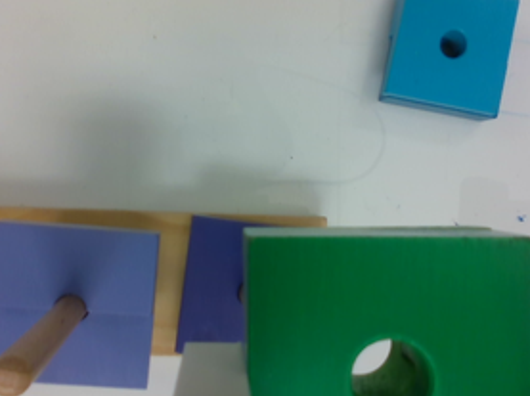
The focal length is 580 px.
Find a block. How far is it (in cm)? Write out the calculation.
Position in the image: (452, 29)
Edges: (391, 36), (508, 58)
Size in the image = sqrt((508 - 391)^2 + (58 - 36)^2) = 119 px
True size: about 7.0 cm
Distance = focal length * true size / size in the image = 580 * 7.0 / 119 = 34.1 cm
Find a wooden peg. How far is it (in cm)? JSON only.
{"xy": [20, 366], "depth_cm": 18.3}
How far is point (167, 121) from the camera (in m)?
0.364
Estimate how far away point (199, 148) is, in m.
0.366
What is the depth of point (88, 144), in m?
0.362
